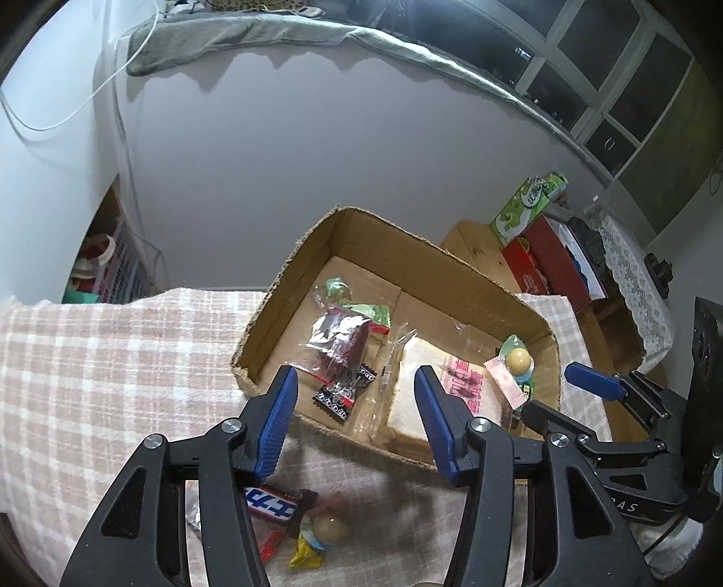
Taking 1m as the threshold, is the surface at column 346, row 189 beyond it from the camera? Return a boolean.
False
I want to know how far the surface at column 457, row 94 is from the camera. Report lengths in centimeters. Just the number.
44.0
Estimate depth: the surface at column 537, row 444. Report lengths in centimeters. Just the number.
6.8
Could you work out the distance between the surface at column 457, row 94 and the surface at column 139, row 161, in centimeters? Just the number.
69.9
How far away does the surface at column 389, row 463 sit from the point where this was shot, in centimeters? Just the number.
19.1
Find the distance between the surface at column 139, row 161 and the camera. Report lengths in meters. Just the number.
0.406
